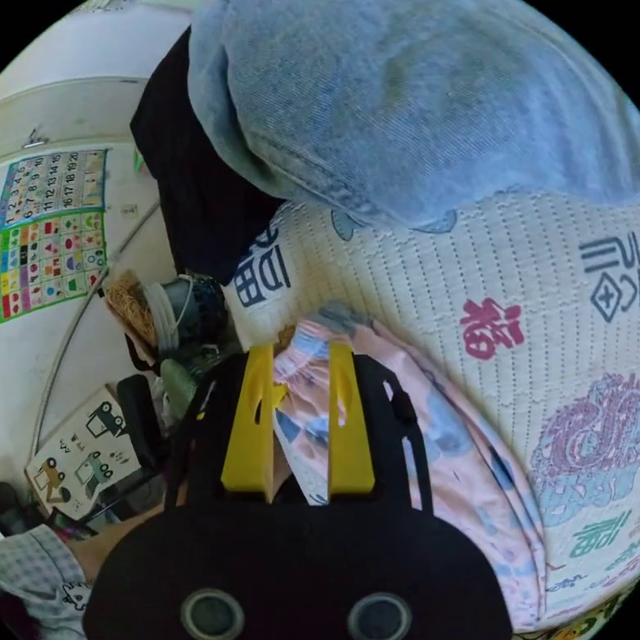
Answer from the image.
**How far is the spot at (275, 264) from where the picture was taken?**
22.2 centimeters

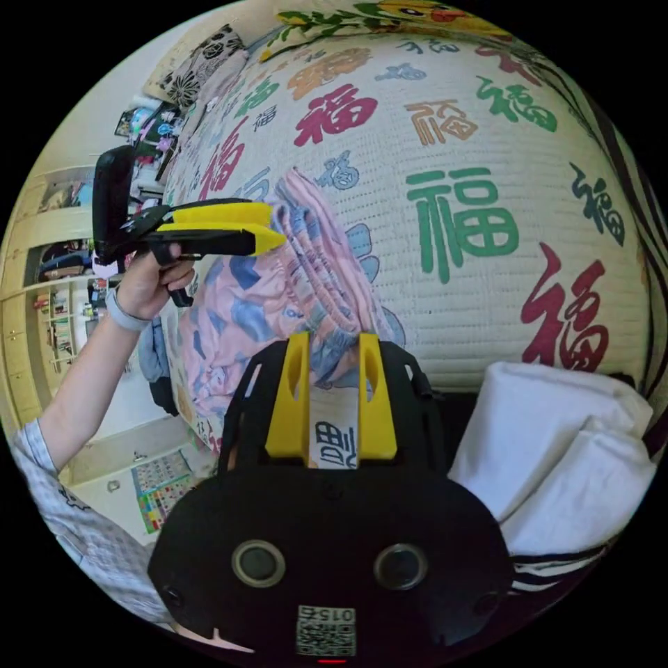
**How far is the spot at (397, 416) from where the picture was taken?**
7.1 centimeters

